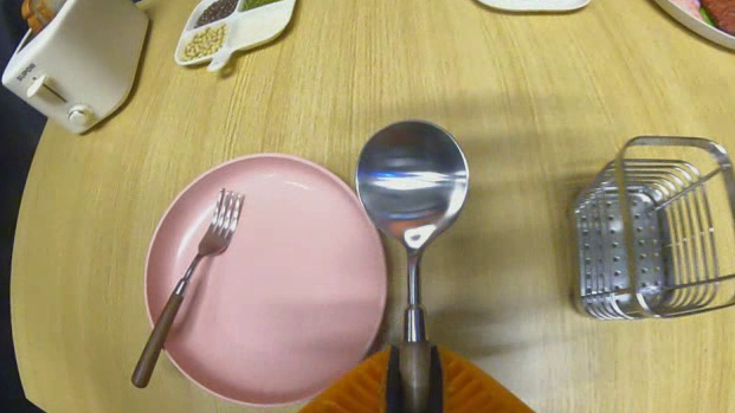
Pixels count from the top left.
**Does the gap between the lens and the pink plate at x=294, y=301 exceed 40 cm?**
nope

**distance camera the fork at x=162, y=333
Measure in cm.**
Estimated at 25.8 cm.

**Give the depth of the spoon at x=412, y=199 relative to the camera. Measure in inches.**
Roughly 6.3 in.

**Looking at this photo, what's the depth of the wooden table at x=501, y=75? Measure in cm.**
30.6 cm.

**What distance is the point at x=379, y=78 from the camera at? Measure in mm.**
The depth is 336 mm.

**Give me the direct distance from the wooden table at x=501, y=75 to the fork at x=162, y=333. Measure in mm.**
~373 mm

